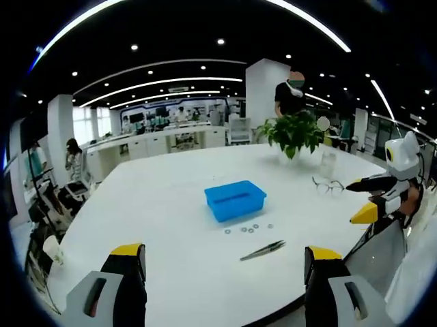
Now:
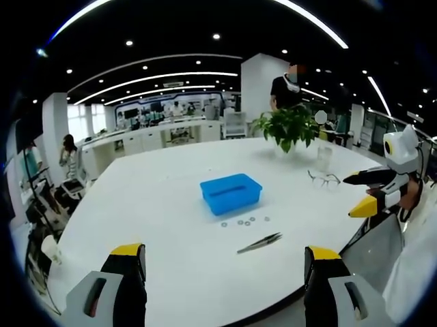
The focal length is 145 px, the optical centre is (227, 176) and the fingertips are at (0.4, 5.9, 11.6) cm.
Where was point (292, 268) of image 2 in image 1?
[294, 275]
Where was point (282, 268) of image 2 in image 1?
[284, 275]
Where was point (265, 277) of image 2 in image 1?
[267, 284]
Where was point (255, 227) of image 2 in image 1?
[258, 234]
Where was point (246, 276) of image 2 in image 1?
[248, 282]
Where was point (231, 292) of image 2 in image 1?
[233, 297]
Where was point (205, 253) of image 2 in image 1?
[208, 258]
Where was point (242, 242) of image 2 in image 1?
[245, 249]
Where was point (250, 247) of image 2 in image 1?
[254, 254]
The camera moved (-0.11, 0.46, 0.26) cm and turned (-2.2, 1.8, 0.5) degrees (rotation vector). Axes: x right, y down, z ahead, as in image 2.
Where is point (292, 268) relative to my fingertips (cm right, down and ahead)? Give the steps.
In image 1: (294, 275)
Lens distortion: too large to triangulate
Depth by eye ≈ 23.9 cm
Right of the camera ≈ 13.9 cm
Down from the camera ≈ 19.3 cm
From the fingertips = (right, down, depth) - fingertips = (13.9, 19.3, 23.9) - (0.4, 5.9, 11.6) = (13.5, 13.4, 12.3) cm
Is that point where the fingertips would close? no
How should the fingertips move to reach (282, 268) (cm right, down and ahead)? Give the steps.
In image 1: (284, 275)
Lens distortion: too large to triangulate
Depth by eye ≈ 24.3 cm
Right of the camera ≈ 11.6 cm
Down from the camera ≈ 19.3 cm
From the fingertips = (right, down, depth) - fingertips = (11.6, 19.3, 24.3) - (0.4, 5.9, 11.6) = (11.2, 13.4, 12.7) cm
Is that point where the fingertips would close? no
